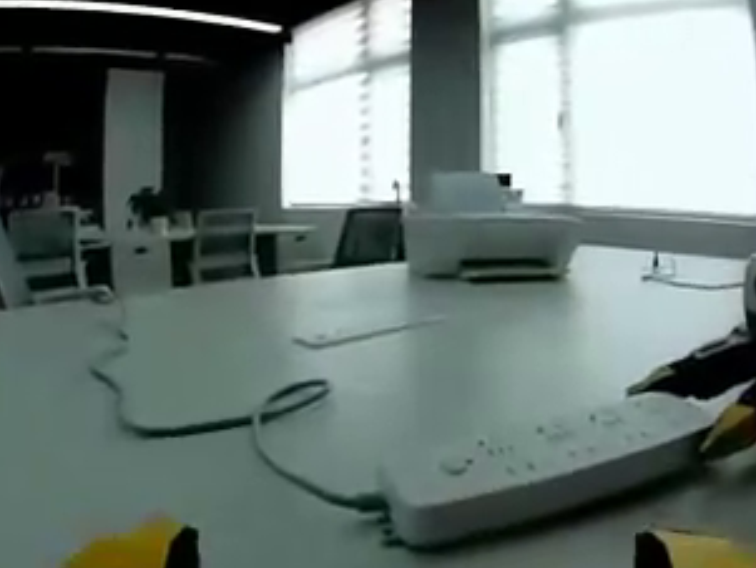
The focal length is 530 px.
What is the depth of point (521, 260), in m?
1.31
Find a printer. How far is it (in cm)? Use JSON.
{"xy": [475, 229], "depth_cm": 126.4}
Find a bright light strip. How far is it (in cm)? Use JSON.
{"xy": [79, 3], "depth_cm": 293.5}
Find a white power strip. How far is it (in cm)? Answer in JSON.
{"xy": [458, 491], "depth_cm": 25.5}
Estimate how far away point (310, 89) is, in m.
4.44
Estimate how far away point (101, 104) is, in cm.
483.5
